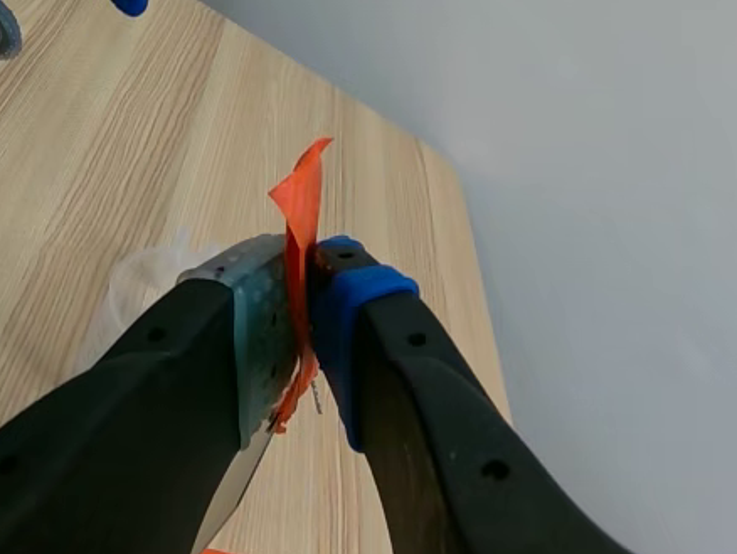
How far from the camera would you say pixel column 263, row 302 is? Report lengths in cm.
Somewhere near 11.2cm.
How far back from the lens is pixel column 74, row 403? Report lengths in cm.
Roughly 7.2cm.
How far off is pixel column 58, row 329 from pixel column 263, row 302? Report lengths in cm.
The distance is about 37.7cm.
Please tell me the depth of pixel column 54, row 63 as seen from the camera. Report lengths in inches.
About 23.1in from the camera.
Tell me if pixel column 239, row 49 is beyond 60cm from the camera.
Yes.
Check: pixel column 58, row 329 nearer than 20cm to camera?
No.
